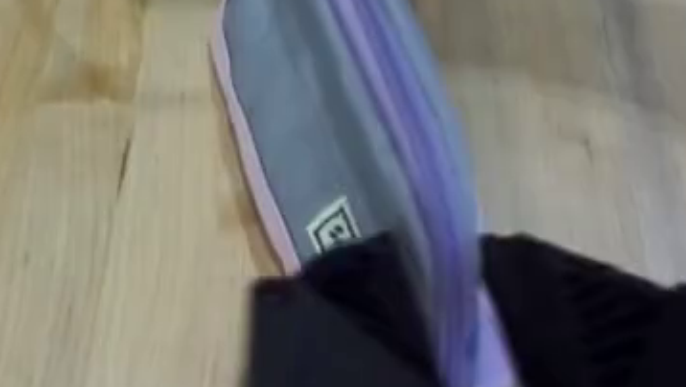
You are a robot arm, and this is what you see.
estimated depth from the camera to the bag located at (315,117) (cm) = 23
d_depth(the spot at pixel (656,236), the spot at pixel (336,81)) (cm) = 10
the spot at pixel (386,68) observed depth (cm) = 21
